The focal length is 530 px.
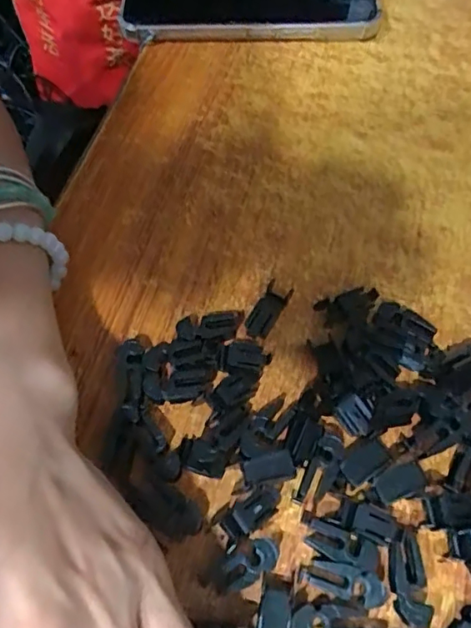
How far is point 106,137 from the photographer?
292 millimetres

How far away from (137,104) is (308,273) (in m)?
0.146

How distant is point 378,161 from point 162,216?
0.403 ft

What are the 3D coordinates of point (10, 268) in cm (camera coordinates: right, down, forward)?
(-9.0, -1.8, 20.6)

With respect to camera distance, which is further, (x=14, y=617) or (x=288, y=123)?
(x=288, y=123)

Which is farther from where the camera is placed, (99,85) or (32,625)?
(99,85)

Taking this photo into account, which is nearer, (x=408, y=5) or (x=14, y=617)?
(x=14, y=617)

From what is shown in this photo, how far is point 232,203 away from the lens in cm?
27.4

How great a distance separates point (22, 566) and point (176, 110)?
0.246 metres

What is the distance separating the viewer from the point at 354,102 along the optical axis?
309 millimetres

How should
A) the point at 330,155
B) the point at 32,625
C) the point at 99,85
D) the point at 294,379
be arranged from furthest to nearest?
the point at 99,85
the point at 330,155
the point at 294,379
the point at 32,625

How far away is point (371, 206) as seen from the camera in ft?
0.906

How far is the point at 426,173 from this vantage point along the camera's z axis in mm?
286

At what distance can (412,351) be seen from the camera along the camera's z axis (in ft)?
0.760

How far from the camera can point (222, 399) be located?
0.718 feet

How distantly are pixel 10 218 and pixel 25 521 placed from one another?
0.390 feet

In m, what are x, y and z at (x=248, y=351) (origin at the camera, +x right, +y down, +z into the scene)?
(0.006, 0.016, 0.233)

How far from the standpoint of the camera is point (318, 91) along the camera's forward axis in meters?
0.313

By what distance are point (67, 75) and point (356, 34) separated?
1.501 ft

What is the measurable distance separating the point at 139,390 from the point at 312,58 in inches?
9.29

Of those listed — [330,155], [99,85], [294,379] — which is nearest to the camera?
[294,379]

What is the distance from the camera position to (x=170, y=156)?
288 mm

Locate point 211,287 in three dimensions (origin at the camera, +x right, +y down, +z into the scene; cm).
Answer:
(-1.2, -1.3, 25.5)
